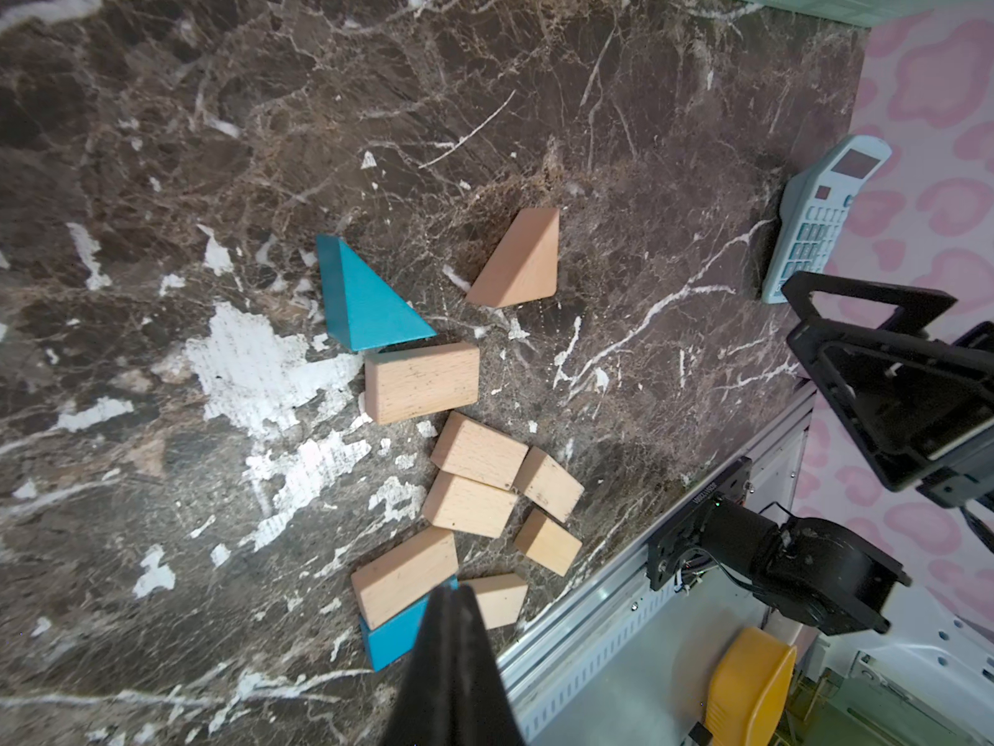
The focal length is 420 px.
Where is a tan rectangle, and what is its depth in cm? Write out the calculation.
Pixel: (415, 566)
Edges: (358, 604), (454, 546)
Apparent size = √((454 - 358)² + (604 - 546)²) = 112 px
Physical size ≈ 6.0 cm
Distance from the camera = focal length · physical size / apparent size = 420 · 6.0 / 112 = 22.5 cm
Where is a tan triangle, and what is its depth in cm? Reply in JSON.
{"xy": [519, 275], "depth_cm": 20.3}
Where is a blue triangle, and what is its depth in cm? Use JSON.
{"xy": [369, 317], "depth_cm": 16.4}
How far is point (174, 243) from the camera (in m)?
0.15
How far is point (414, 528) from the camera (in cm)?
24.6
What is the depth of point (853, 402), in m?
0.20
